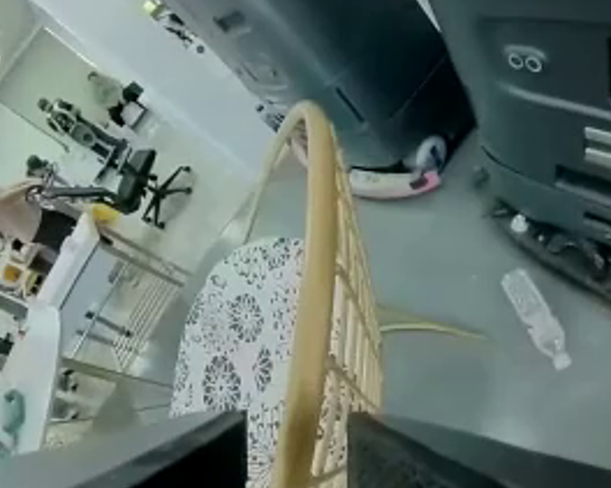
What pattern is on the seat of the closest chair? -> It has a dark, flower-like, lacy pattern on white.
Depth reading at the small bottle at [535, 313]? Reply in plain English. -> That's 66.3 centimetres.
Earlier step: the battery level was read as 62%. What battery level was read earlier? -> 62%
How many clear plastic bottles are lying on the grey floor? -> One bottle.
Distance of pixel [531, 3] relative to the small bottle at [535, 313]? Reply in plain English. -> I get 60.1 centimetres.
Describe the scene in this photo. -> The view is tilted, with a curved, light wooden chair held up close between two dark gripper fingers. Large dark machines stand on a grey floor to the right, where a clear plastic bottle is lying. On the left is a bright room with tables, an office chair and people in the background.
